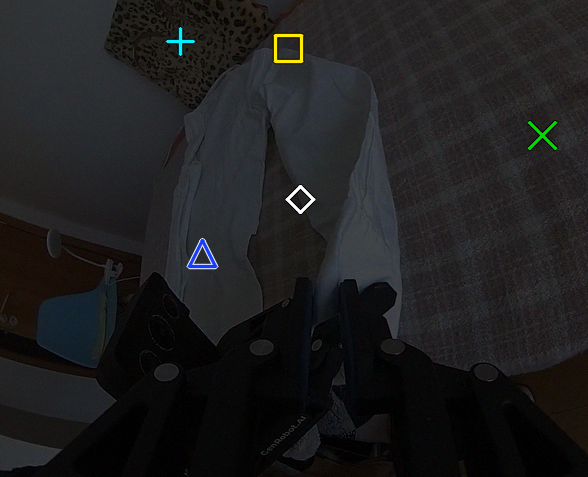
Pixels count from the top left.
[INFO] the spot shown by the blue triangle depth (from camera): 18 in
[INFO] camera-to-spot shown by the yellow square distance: 17 in
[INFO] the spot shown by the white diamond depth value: 12 in
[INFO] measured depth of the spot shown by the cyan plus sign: 22 in
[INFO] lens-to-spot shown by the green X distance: 6 in
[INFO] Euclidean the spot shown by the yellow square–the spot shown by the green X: 16 in
